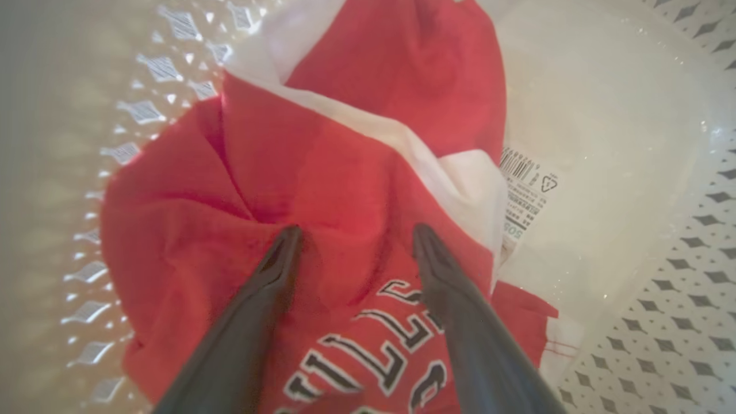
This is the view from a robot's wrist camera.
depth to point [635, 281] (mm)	145
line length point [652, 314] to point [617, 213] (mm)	54
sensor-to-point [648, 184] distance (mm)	151
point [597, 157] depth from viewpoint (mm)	156
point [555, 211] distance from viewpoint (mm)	160
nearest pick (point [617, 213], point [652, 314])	point [652, 314]
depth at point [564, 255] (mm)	160
